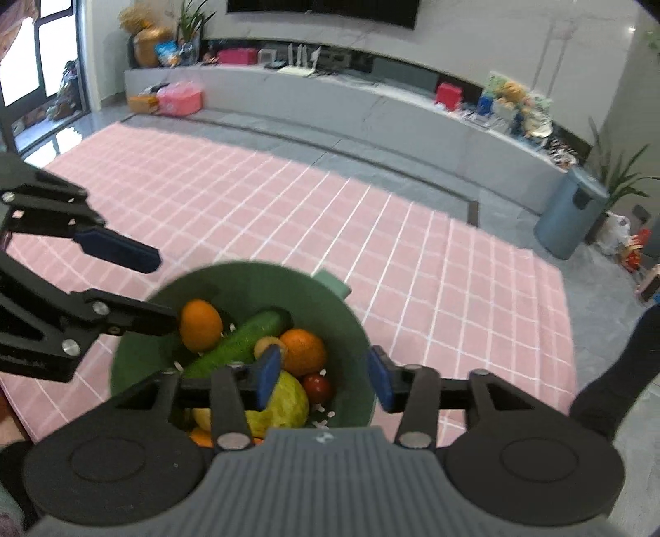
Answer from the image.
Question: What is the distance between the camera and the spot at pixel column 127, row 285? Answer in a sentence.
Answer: Relative to the camera, the spot at pixel column 127, row 285 sits at a depth of 315 mm.

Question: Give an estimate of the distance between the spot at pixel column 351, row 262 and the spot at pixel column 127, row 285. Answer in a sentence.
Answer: Measured in 3D, the distance from the spot at pixel column 351, row 262 to the spot at pixel column 127, row 285 is 279 mm.

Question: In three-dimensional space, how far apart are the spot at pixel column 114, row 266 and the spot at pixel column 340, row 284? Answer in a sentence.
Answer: In the real scene, the spot at pixel column 114, row 266 and the spot at pixel column 340, row 284 are separated by 296 mm, point to point.

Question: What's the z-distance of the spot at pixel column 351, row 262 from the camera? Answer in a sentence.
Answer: The z-distance from the camera to the spot at pixel column 351, row 262 is 383 mm.

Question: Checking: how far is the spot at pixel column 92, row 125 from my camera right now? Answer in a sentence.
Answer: The spot at pixel column 92, row 125 lies at roughly 1713 mm from the camera.

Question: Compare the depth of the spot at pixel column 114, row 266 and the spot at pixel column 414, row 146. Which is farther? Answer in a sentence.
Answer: In terms of distance to the camera, between the spot at pixel column 114, row 266 and the spot at pixel column 414, row 146 the larger belongs to the spot at pixel column 414, row 146.

